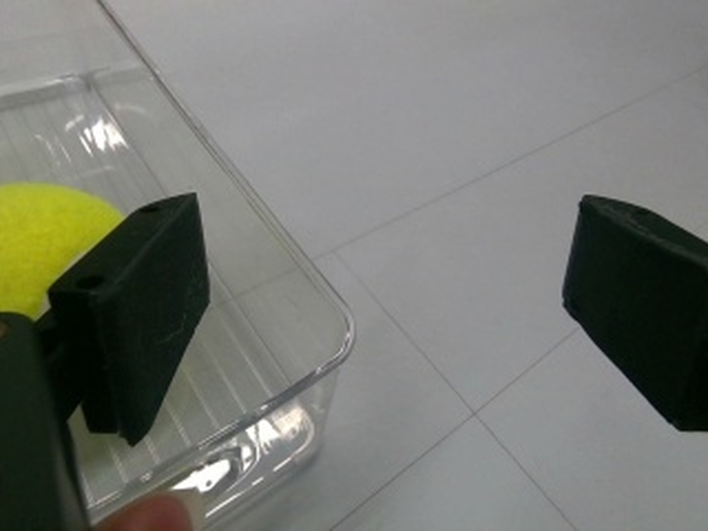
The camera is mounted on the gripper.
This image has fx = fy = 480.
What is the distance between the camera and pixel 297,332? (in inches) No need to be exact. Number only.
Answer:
7
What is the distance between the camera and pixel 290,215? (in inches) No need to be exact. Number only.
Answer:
9
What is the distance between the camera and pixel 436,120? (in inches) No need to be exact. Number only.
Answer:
11
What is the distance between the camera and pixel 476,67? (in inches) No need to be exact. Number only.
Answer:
13
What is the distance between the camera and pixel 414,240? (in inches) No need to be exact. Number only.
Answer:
9
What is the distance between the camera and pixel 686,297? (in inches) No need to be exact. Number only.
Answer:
3
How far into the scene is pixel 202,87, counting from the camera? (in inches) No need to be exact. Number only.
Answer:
11
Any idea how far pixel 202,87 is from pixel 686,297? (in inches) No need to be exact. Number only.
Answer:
10
